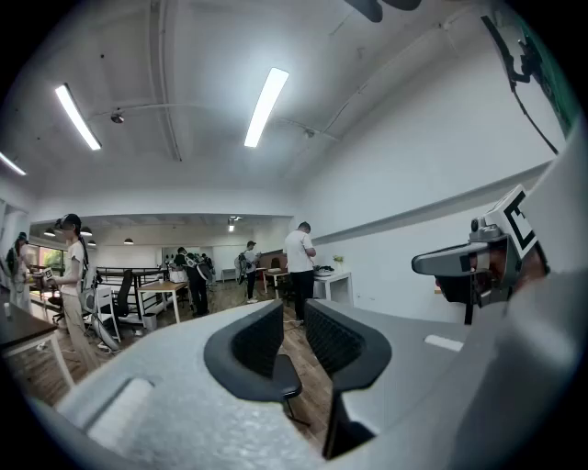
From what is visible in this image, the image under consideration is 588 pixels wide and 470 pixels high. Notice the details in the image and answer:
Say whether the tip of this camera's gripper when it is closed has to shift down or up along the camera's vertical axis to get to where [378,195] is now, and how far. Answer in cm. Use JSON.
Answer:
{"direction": "up", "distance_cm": 58.1}

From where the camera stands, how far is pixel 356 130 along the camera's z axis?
1990 mm

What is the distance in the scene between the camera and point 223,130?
2.202 meters

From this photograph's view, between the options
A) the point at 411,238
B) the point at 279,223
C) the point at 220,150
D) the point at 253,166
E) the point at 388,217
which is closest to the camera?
the point at 411,238

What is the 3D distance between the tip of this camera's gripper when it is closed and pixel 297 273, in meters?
2.076

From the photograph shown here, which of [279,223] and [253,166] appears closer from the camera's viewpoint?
[253,166]

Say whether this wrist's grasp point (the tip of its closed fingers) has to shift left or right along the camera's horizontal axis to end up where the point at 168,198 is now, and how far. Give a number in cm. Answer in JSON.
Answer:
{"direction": "left", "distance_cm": 262.6}

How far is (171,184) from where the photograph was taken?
2.375 meters

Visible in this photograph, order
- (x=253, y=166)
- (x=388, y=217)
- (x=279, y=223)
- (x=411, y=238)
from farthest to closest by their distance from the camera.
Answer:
(x=279, y=223) > (x=253, y=166) > (x=388, y=217) > (x=411, y=238)

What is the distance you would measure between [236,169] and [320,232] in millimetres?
2544

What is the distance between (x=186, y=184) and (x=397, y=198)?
3894mm

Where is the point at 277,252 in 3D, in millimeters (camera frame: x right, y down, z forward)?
(-649, 899, 5638)

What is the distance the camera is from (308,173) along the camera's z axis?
3.264m

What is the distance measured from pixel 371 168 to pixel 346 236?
4.060 feet

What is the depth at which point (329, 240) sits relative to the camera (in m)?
2.857

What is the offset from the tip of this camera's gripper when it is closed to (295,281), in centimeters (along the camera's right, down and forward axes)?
(3.5, 76.5, 206.4)

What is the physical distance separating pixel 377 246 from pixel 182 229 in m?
8.069

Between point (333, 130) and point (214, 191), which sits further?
point (214, 191)

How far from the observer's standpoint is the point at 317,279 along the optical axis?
2219mm

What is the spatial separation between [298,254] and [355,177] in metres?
1.589

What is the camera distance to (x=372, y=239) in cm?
200.1

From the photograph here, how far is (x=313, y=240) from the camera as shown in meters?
3.330

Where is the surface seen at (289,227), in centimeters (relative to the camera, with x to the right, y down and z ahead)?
(-7.9, -10.9, 375.4)

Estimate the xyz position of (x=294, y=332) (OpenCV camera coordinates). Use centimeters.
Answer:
(2.7, 157.3, 185.8)

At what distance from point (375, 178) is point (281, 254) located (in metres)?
4.162

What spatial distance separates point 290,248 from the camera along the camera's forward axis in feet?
7.131
